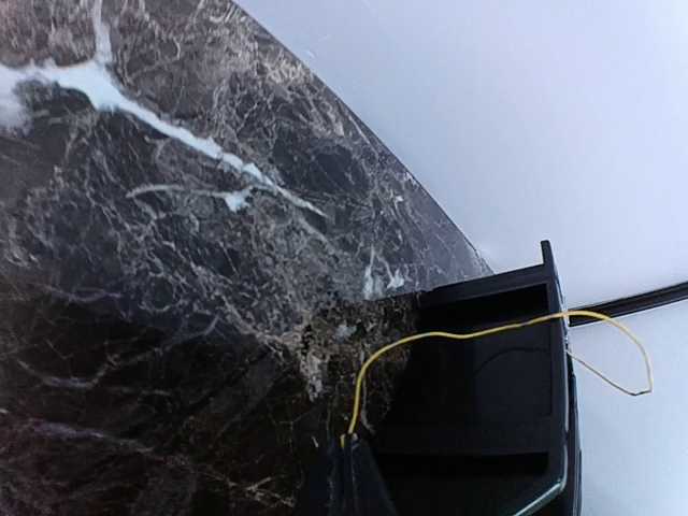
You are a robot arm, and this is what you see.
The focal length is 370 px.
camera-to-pixel (450, 129) distance: 25.4cm
pixel (258, 300) depth estimate: 11.4cm
pixel (128, 283) camera distance: 8.0cm
